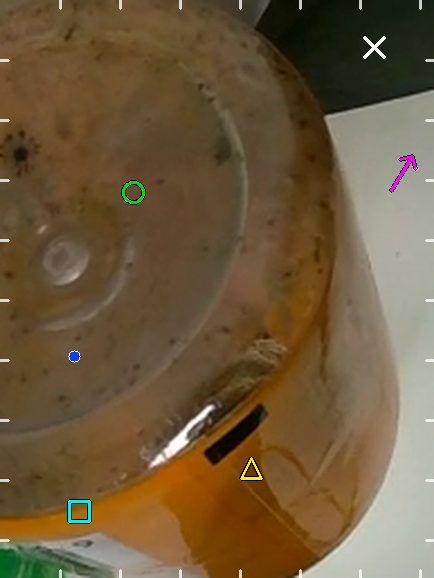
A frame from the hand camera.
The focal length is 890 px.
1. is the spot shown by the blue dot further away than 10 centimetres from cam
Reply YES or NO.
NO.
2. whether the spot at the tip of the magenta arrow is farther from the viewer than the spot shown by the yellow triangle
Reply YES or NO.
YES.
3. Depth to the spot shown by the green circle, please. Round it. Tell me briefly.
The spot shown by the green circle sits about 9 centimetres away.
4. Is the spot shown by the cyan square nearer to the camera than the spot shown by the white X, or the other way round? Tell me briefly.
Should be the spot shown by the cyan square.
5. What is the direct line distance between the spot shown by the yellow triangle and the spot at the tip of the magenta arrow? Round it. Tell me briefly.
My estimate is 11 centimetres.
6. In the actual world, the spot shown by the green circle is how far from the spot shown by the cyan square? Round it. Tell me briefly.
Approximately 3 centimetres.
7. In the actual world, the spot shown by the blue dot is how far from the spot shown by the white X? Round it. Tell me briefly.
It comes to 6 centimetres.
